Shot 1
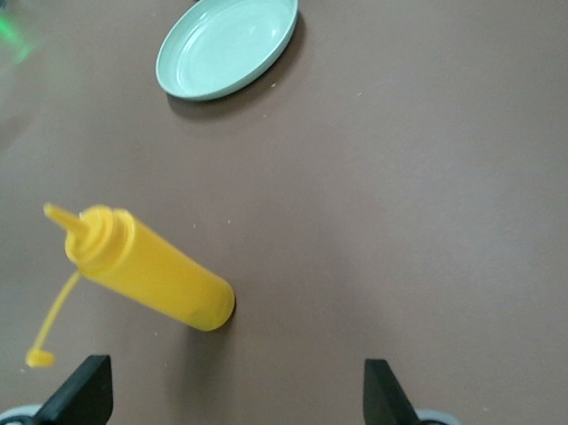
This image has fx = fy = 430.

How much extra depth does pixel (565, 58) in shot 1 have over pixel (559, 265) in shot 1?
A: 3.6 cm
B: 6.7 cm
B
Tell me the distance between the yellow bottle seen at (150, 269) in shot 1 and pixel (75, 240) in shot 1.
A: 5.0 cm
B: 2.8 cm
A
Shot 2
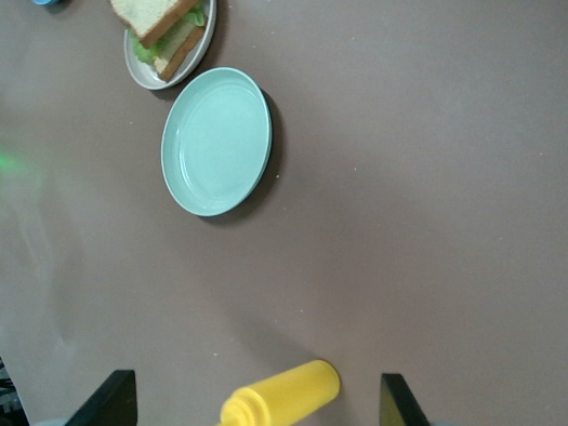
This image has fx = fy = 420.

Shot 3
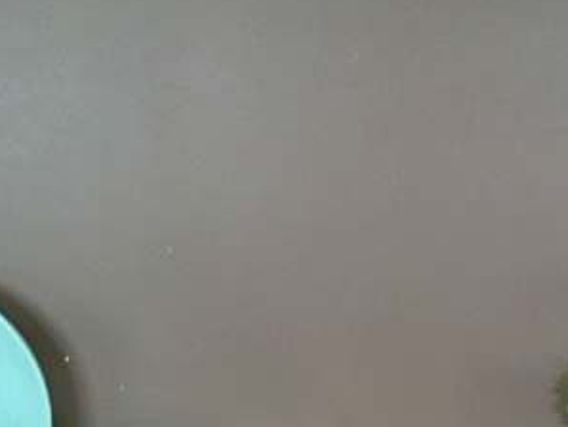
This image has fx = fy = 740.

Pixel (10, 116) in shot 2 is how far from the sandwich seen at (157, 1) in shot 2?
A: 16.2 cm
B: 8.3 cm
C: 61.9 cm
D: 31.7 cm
C
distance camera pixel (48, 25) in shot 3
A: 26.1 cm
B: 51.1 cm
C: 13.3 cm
B
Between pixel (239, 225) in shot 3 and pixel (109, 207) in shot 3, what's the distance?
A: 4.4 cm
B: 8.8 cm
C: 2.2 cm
B
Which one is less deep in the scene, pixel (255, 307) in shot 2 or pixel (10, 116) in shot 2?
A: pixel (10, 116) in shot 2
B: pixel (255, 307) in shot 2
B
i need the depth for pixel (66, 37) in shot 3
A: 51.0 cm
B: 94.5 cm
A
